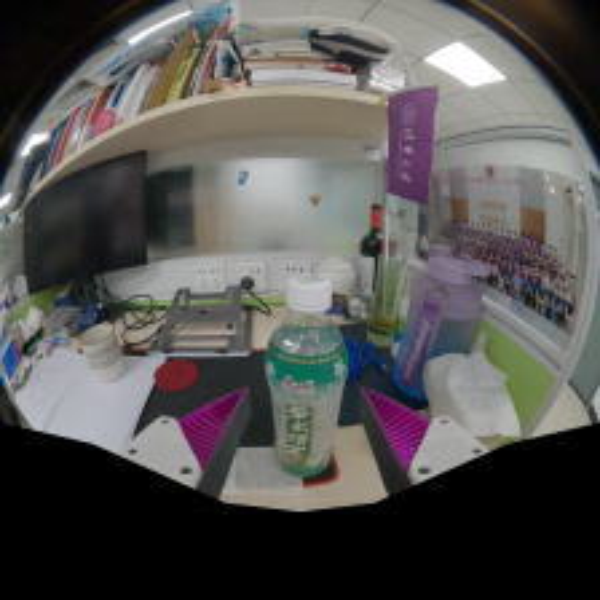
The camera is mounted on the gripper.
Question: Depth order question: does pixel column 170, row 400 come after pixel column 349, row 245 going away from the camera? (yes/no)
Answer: no

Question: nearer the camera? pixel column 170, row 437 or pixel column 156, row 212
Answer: pixel column 170, row 437

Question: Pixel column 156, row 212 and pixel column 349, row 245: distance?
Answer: 559 mm

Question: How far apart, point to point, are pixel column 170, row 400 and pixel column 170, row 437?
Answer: 282 mm

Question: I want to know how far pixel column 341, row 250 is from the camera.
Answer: 638 mm

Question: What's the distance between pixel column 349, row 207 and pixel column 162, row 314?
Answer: 601 mm

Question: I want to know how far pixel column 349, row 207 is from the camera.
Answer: 594 mm

